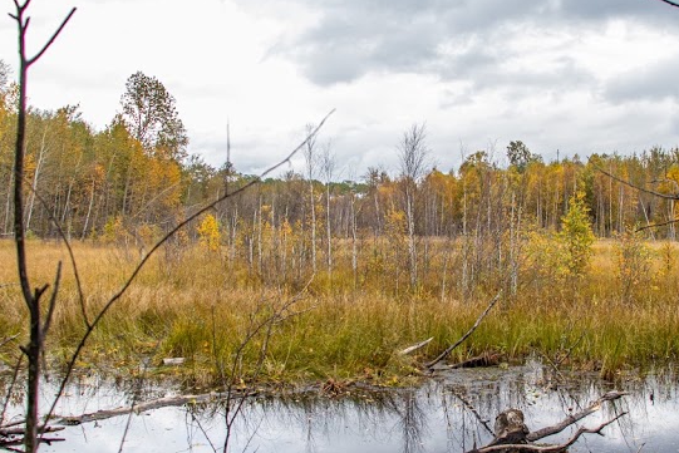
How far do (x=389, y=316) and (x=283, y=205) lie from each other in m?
12.1

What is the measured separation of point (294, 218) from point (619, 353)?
13.7 meters

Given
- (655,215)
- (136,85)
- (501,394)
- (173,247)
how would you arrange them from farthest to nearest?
(136,85), (655,215), (173,247), (501,394)

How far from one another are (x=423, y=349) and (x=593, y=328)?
2.29 meters

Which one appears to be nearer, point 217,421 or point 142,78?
point 217,421

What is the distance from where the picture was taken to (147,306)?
38.5 ft

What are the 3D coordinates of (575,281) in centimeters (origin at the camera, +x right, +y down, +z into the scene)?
(433, 102, 1434)

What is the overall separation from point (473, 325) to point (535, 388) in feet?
5.31

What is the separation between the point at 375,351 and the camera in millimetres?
9457

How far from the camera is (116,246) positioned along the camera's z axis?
24.6m

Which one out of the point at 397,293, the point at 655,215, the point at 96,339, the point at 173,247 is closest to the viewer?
the point at 96,339

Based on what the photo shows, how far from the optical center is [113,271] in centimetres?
1652

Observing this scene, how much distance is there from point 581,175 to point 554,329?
136 ft

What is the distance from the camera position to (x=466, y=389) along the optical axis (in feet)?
28.1

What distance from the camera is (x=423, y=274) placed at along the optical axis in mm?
13795

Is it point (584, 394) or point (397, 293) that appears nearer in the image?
point (584, 394)

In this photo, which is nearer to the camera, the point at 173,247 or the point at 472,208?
the point at 472,208

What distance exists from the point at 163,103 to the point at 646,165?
153ft

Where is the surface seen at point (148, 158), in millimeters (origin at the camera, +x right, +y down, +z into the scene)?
(-10904, -3914, 47483)

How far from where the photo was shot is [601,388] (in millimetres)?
8423

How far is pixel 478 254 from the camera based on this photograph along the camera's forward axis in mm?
13190

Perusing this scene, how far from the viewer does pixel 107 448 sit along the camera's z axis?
675cm

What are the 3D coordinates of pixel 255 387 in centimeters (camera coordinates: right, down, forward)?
(-85, 165, 836)
